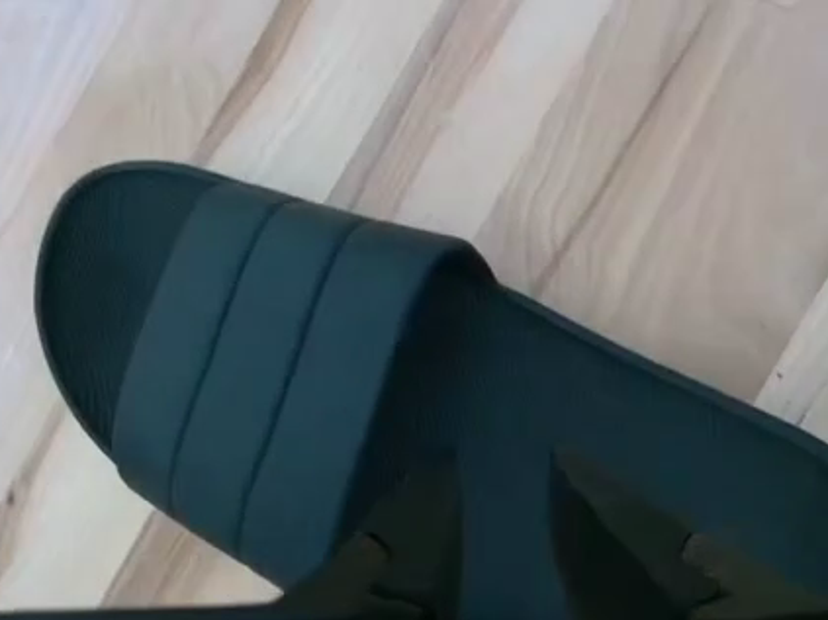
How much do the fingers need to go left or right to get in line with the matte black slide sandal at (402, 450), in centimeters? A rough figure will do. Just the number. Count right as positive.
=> -2
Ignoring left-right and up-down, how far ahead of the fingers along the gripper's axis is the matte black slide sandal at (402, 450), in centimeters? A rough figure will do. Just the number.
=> 3
